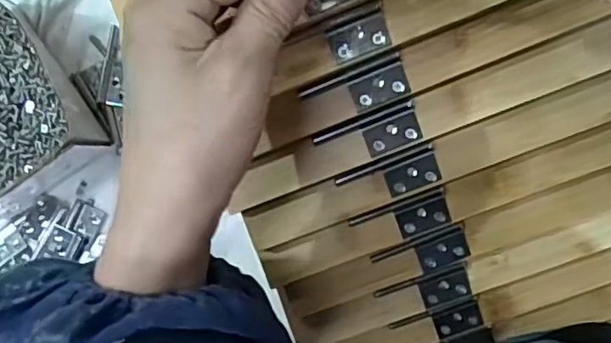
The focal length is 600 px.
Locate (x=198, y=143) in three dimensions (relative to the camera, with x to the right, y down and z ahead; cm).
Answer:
(-3.7, -1.0, 20.8)

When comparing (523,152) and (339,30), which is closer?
(339,30)

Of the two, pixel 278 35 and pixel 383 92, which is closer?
pixel 278 35

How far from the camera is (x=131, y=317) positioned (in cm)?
19.7

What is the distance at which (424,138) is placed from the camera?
0.325 meters

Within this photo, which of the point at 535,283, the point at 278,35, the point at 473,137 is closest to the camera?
the point at 278,35

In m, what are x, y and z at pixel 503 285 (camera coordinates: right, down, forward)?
(0.124, 0.072, 0.380)

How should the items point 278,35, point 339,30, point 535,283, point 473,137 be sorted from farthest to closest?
point 535,283, point 473,137, point 339,30, point 278,35

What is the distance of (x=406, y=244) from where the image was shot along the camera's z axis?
1.170 ft

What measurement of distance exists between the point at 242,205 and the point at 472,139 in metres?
0.131

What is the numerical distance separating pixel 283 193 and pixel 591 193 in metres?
0.187

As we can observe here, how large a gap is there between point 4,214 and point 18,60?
0.111m

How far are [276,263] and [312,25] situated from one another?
0.457ft

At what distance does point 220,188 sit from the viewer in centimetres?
21.9

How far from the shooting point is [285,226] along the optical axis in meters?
0.342

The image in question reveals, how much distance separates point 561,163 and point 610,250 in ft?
0.240

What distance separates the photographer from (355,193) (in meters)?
0.336

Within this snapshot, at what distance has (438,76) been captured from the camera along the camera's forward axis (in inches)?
12.31

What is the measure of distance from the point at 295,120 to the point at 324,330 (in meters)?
0.141

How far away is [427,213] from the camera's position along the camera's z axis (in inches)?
13.64

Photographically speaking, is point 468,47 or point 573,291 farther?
point 573,291

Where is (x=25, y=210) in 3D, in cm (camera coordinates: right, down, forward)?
(-20.1, 2.8, 43.3)

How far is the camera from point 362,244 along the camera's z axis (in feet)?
1.159
